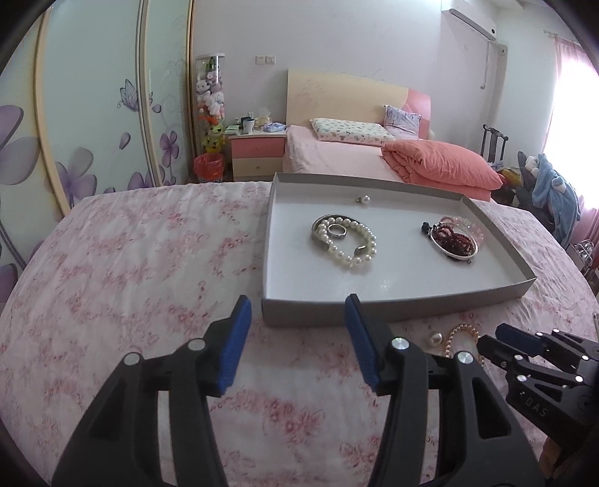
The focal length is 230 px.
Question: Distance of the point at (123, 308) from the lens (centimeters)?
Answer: 15.8

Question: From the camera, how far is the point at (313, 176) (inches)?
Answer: 12.1

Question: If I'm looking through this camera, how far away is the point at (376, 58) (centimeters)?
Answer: 156.7

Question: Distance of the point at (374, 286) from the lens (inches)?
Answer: 8.0

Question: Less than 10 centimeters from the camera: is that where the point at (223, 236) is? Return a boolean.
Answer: false

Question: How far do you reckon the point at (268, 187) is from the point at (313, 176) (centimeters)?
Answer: 7.5

